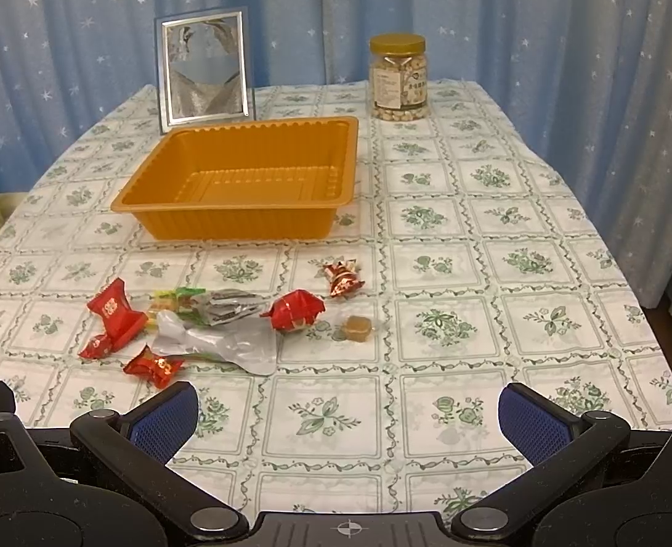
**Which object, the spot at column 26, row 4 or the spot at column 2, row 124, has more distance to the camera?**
The spot at column 2, row 124.

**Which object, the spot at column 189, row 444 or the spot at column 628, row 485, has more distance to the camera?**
The spot at column 189, row 444.

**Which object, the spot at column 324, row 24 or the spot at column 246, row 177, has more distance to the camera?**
The spot at column 324, row 24.

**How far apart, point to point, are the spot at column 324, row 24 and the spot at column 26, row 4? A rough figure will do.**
757 millimetres.

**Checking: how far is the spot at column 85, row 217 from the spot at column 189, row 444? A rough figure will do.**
416 millimetres.

